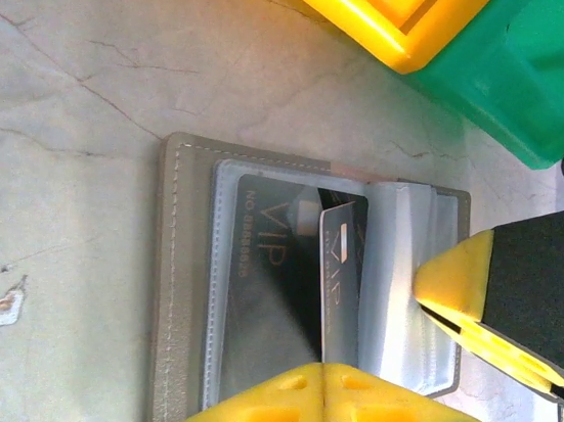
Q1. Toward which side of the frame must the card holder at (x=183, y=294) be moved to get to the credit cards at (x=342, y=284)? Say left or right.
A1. right

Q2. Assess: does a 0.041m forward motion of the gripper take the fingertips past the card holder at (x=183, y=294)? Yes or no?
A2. yes

